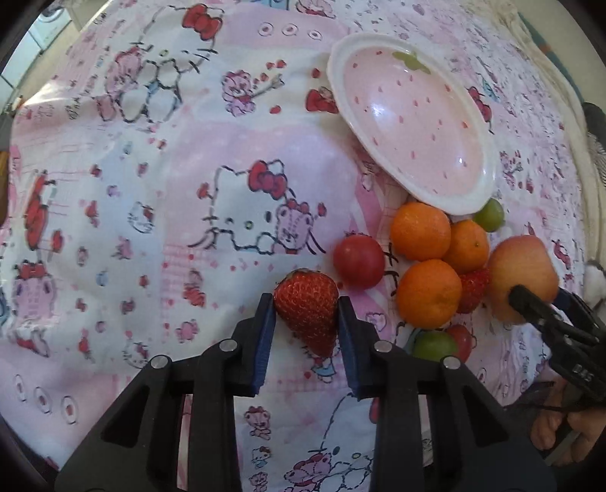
Looking at this image, is the red tomato at column 359, row 261 narrow enough for a gripper whose fingers open to 60 millimeters? Write 1 for yes and 0 for no. Answer: 1
For moving the red tomato at column 359, row 261 to the pink strawberry-patterned plate at column 489, row 151, state the direction in the image: up or down. Answer: Up
Express, in the camera's frame, the shift needed to bring the red tomato at column 359, row 261 to the location of the large strawberry at column 309, row 312: left/right, up/down, forward/back. A rough figure will do. Answer: Left by 29 millimeters, then down by 22 millimeters, then back by 24 millimeters
Which direction, right or left, would a robot push the pink strawberry-patterned plate at column 489, row 151 to get it to the large strawberry at column 309, row 312? Answer: Left
Judging by depth from the camera, is the large strawberry at column 309, row 312 farther or closer than the pink strawberry-patterned plate at column 489, row 151? Answer: Closer
